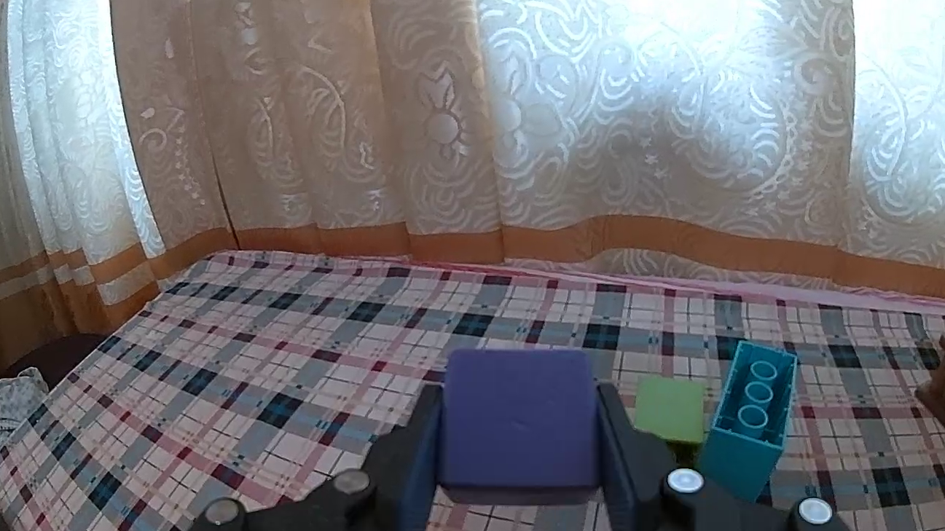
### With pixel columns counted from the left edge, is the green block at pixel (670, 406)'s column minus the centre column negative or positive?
positive

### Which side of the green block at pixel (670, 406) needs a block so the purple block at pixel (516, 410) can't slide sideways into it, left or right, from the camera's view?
left

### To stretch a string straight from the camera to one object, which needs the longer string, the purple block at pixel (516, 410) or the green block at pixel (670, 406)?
the green block

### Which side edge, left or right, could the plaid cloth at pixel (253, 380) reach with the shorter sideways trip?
left

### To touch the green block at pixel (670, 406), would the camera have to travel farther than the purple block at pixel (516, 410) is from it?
yes

